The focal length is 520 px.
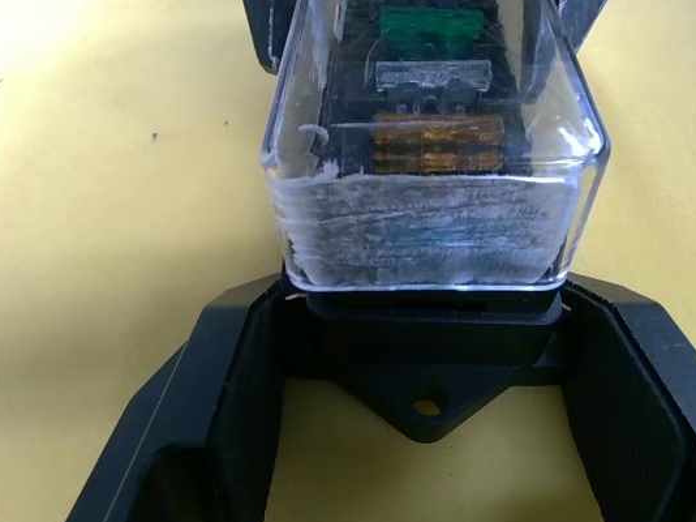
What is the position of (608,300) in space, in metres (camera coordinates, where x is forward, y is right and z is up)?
(0.074, 0.038, -0.006)

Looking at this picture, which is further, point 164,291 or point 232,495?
point 164,291

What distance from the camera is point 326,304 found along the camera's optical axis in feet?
0.25

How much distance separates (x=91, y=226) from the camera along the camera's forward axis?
0.397ft

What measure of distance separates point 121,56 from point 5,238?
71 mm

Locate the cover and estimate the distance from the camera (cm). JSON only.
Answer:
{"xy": [329, 132], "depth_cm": 6.6}

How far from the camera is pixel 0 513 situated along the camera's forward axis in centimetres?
8.6

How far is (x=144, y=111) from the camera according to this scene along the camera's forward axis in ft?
0.47

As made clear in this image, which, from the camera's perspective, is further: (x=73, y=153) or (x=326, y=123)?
(x=73, y=153)

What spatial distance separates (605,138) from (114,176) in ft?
0.37

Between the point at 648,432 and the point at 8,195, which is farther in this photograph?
the point at 8,195

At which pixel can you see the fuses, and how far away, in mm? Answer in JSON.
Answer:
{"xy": [432, 29], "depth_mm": 81}

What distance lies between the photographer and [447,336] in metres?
0.08

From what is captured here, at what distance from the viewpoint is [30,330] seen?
0.346ft

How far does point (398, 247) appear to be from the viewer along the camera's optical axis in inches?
2.68

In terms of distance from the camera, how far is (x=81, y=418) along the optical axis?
0.09 metres

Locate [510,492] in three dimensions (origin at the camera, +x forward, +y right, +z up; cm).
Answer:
(8.4, 2.7, -3.8)

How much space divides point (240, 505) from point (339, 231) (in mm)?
37
